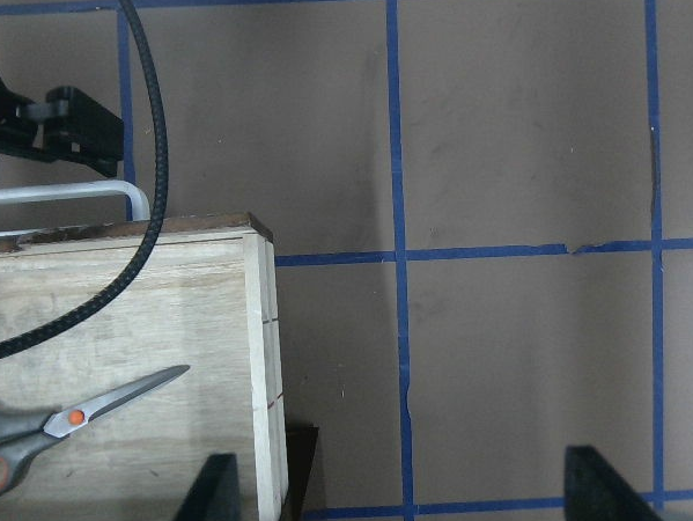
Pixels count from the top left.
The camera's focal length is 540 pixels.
From the camera, how far is the spot at pixel (443,184), in millimeters?
489
From the camera, how far is the spot at pixel (524,37), in millimeters?
483
From the camera, how far is the spot at pixel (582,54), in millimeters?
483
